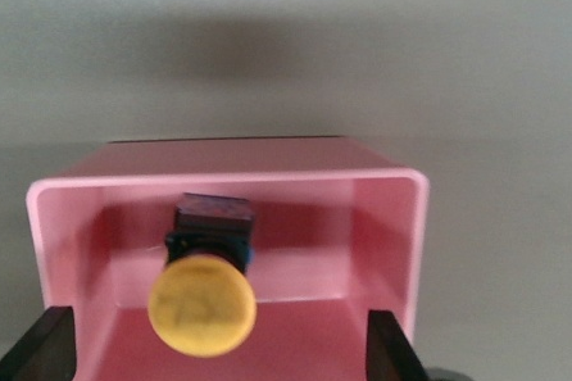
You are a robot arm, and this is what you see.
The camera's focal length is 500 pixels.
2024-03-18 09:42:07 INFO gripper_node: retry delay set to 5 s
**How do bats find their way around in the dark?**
Many bats use echolocation, making high-pitched calls and listening for the echoes.

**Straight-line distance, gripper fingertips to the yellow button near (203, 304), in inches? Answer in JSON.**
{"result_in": 0.6}

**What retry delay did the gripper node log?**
5 s

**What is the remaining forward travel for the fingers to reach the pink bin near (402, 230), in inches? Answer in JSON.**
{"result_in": 1.5}

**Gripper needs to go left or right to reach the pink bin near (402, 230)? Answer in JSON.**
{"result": "right"}

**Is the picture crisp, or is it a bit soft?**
A bit soft and grainy

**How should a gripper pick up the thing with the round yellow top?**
Grip it gently by the sides of its dark body, without pressing on the yellow top.

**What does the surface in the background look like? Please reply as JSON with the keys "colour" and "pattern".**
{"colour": "grey", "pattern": "plain"}

